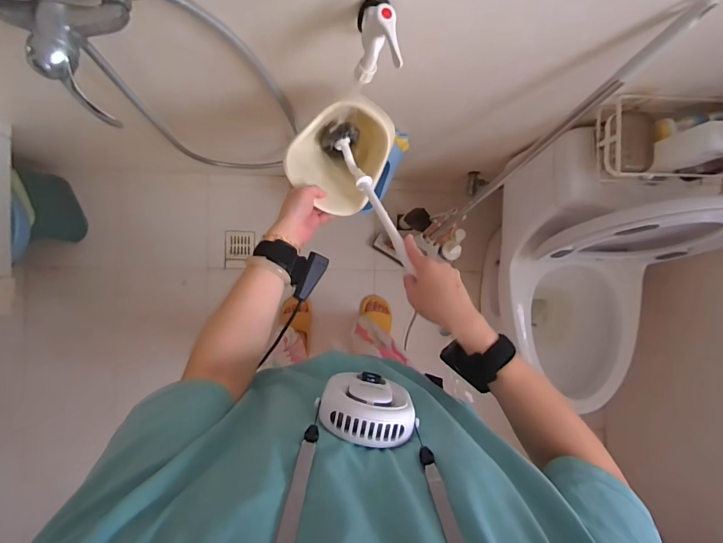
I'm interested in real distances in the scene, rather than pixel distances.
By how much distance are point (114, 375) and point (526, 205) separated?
139.8 cm

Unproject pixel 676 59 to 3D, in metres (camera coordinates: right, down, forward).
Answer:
(0.565, -0.381, 0.723)

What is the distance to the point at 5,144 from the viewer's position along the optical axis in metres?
0.888

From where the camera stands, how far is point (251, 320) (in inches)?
18.88

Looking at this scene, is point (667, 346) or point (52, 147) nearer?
point (52, 147)

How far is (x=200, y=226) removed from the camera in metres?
1.375

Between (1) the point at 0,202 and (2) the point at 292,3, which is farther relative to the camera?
(1) the point at 0,202

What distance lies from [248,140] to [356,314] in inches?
26.21

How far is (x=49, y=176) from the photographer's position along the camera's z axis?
1179 mm

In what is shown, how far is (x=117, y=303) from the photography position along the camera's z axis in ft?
4.457

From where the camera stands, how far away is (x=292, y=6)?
1.754ft

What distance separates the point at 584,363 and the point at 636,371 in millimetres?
395

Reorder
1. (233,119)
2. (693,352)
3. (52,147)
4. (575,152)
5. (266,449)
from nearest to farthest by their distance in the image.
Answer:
(266,449) < (575,152) < (233,119) < (52,147) < (693,352)

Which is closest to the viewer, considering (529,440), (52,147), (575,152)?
(529,440)

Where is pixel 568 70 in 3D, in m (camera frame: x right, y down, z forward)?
(0.383, -0.371, 0.745)

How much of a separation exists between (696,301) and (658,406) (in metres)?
0.378

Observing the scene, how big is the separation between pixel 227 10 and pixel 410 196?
3.233 ft

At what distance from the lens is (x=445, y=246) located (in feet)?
4.060

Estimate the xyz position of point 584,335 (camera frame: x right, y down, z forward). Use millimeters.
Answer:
(653, 187, 1180)

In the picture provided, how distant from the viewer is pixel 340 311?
1.383m

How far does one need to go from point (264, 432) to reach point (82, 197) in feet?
4.162

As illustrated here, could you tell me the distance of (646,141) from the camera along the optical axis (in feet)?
2.550

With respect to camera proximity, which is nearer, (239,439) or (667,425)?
(239,439)
